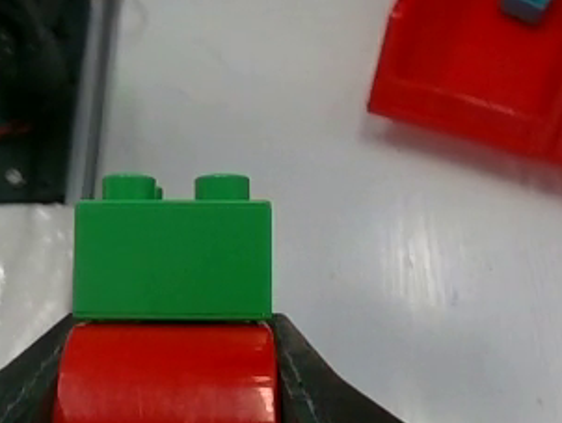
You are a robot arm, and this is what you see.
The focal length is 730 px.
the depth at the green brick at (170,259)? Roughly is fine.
I'd estimate 12cm.
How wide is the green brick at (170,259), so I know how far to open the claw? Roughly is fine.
My estimate is 2cm.
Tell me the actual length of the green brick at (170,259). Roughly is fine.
It comes to about 3cm.
